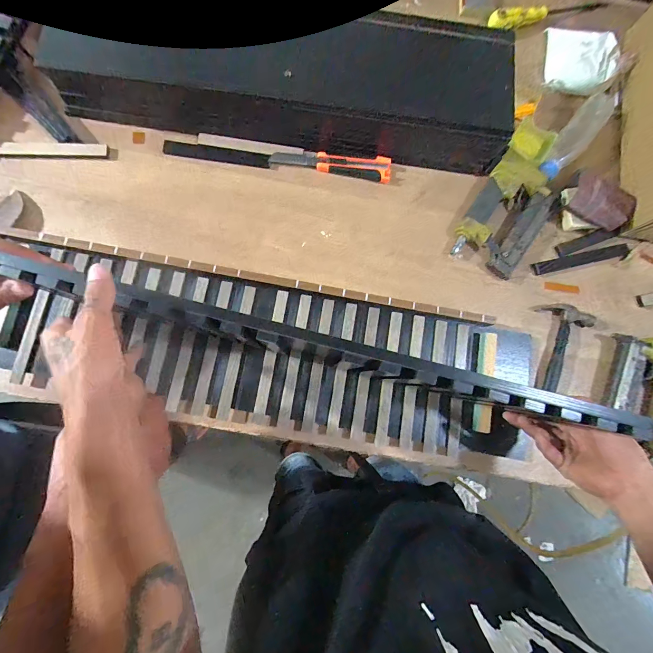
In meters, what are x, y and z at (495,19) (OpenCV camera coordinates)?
(0.301, -0.549, 0.601)

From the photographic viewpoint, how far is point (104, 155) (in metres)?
0.553

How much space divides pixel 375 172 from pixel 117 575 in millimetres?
589

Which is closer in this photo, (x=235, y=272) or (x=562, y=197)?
(x=235, y=272)

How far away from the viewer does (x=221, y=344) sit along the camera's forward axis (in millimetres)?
508

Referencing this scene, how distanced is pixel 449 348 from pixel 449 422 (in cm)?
11.3

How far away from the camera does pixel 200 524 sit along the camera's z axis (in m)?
1.203

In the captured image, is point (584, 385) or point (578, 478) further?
point (584, 385)

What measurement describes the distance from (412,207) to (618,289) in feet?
1.322

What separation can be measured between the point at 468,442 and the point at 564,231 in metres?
0.399

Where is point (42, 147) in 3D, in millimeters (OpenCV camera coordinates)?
(-458, -289, 543)

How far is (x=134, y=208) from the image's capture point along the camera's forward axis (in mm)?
548

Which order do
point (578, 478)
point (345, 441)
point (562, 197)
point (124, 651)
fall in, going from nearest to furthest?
1. point (124, 651)
2. point (578, 478)
3. point (345, 441)
4. point (562, 197)

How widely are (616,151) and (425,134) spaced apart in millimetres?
315

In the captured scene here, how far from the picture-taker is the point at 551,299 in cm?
56.6

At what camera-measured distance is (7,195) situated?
52.0 centimetres

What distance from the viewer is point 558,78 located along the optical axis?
1.926 feet

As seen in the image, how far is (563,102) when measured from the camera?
59.4cm

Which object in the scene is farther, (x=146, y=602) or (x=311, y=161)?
(x=311, y=161)

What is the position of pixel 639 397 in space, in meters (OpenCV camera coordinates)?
(0.510, 0.116, 0.549)

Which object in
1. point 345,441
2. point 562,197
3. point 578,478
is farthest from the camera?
point 562,197

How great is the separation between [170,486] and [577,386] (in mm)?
1254

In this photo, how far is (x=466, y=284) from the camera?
573 millimetres
